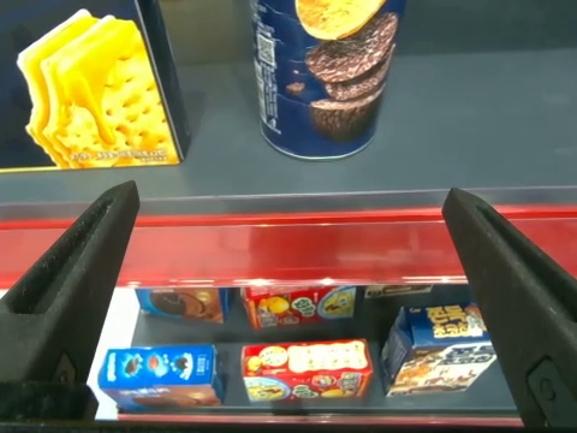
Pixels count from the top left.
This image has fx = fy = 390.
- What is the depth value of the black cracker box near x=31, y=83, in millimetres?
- 167 millimetres
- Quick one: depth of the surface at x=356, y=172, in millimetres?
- 205 millimetres
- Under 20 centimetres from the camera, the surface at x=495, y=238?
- Yes
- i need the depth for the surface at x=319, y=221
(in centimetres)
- 19.3 centimetres
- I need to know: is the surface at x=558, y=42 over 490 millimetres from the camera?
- No
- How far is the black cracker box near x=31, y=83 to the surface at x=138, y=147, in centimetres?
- 5.4 centimetres
